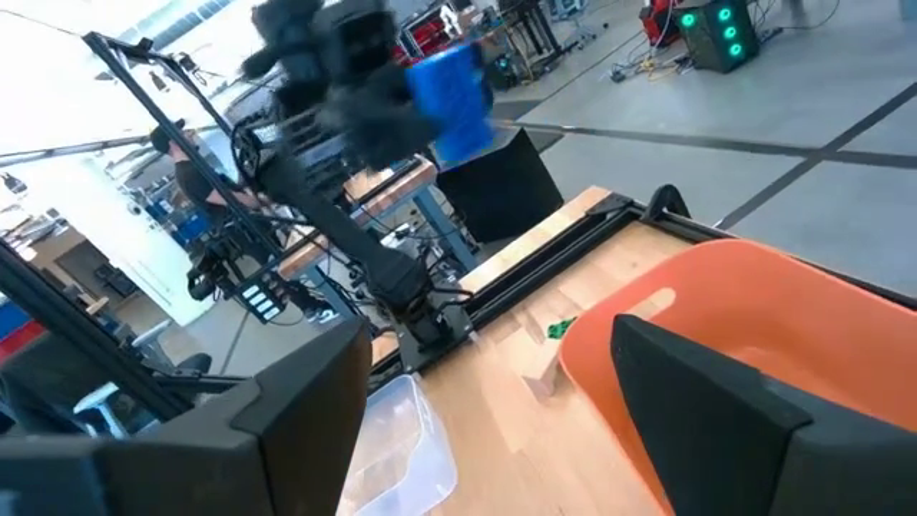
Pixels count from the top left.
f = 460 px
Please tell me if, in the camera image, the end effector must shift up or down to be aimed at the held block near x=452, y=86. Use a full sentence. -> For the fingers to point right at the held block near x=452, y=86, the wrist-cam view says move up.
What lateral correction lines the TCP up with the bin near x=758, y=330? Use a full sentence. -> I need to move sideways to line up with the bin near x=758, y=330, and the move is 10 in to the right.
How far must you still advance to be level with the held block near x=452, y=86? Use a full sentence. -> Counting only the direction the gripper points, the held block near x=452, y=86 is ahead of the jaw tips by 9 in.
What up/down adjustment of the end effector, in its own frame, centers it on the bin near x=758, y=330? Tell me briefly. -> The gripper should go 6 in down.
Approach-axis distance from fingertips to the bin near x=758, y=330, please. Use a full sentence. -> Along where the gripper points, the separation between its tips and the bin near x=758, y=330 is 10 in.
